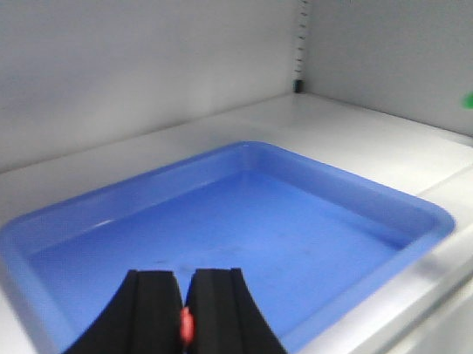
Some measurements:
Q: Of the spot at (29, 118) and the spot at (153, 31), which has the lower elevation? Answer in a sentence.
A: Of the spot at (29, 118) and the spot at (153, 31), the spot at (29, 118) is lower.
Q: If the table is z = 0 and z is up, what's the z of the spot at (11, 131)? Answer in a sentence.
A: Relative to the table, the height of the spot at (11, 131) is 0.045 metres.
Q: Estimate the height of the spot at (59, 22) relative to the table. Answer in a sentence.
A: Measured up from the table, the spot at (59, 22) is at 0.169 metres.
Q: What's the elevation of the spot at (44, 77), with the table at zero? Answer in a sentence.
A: Relative to the table, the height of the spot at (44, 77) is 0.107 metres.
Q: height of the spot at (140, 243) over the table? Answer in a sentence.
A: Measured up from the table, the spot at (140, 243) is at 0.000 metres.
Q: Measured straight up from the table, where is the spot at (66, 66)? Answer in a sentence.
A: The spot at (66, 66) is 0.116 metres above the table.
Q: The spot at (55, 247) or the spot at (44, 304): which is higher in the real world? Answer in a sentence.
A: The one that's higher is the spot at (44, 304).
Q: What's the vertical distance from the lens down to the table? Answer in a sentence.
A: The camera is 0.237 metres above the table.
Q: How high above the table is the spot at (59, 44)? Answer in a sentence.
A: Relative to the table, the height of the spot at (59, 44) is 0.144 metres.
